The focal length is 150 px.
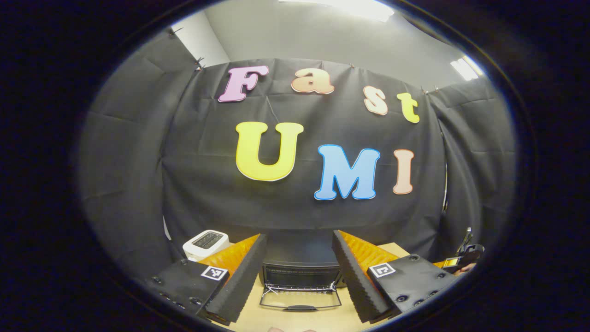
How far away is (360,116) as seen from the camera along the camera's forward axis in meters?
0.752

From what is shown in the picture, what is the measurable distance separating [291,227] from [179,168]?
30.26 inches

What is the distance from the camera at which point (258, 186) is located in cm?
72.8

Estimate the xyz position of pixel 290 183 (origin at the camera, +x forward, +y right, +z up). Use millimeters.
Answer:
(737, -24, -81)

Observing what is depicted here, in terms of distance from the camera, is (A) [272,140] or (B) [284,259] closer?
(B) [284,259]

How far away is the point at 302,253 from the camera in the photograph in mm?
443

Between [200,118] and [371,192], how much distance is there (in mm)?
1140

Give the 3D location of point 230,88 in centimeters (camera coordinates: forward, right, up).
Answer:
(74.2, -41.1, 58.4)

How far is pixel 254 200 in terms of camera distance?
72.6 cm

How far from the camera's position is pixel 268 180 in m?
0.715

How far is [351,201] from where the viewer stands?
746 millimetres

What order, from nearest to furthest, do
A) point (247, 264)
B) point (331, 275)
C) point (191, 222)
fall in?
point (247, 264)
point (331, 275)
point (191, 222)

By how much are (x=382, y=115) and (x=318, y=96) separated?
42.5 centimetres

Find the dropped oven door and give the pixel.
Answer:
(299,297)

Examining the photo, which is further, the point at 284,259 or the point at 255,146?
the point at 255,146

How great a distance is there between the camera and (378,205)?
0.746 m

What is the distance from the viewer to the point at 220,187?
0.718 m

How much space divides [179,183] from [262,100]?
2.482 ft
